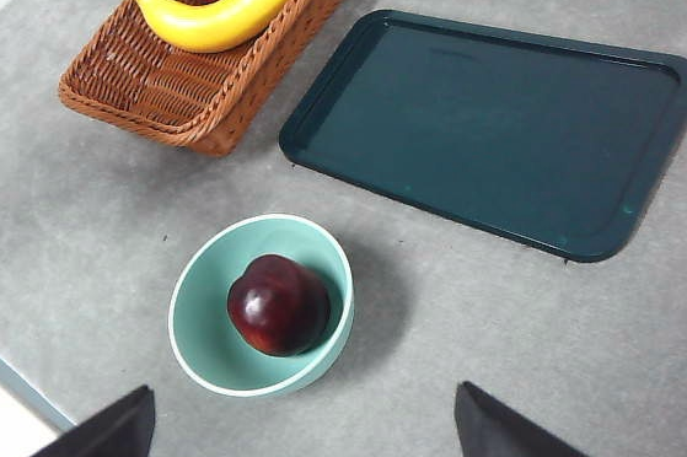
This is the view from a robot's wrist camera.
Input: Does the TCP fall short of the yellow banana at pixel [214, 27] after 180 mm along its heading?
Options: Yes | No
Output: Yes
Input: What translation, sideways and vertical only, points the jaws at the yellow banana at pixel [214, 27]?
Options: 79 mm to the left, 93 mm up | 79 mm to the right, 93 mm down | 79 mm to the right, 93 mm up | 79 mm to the left, 93 mm down
Output: 79 mm to the left, 93 mm up
Input: The teal bowl at pixel [211, 350] left of the gripper?
Options: Yes | No
Output: Yes
Input: What distance is the dark tray at pixel [533, 140] from the robot's fingertips?
Options: 321 mm | 149 mm | 691 mm | 69 mm
Output: 321 mm
Input: Let me know the depth of the teal bowl at pixel [211, 350].
Options: 358 mm | 71 mm | 208 mm | 121 mm
Output: 358 mm
